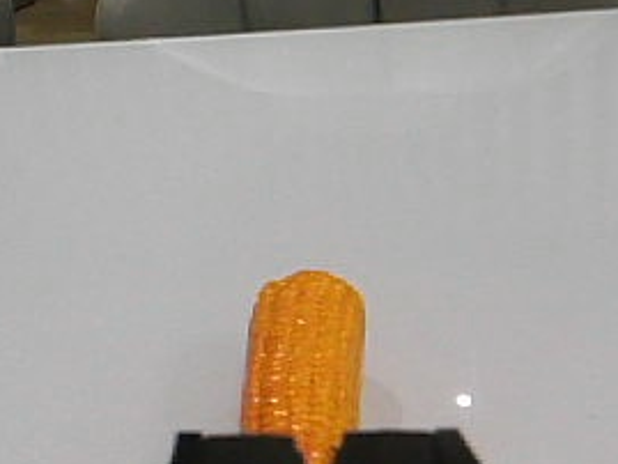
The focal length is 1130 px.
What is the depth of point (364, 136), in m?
0.680
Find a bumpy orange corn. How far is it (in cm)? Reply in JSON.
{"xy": [306, 331], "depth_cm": 41.1}
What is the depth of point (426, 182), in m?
0.617
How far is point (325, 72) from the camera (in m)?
0.788
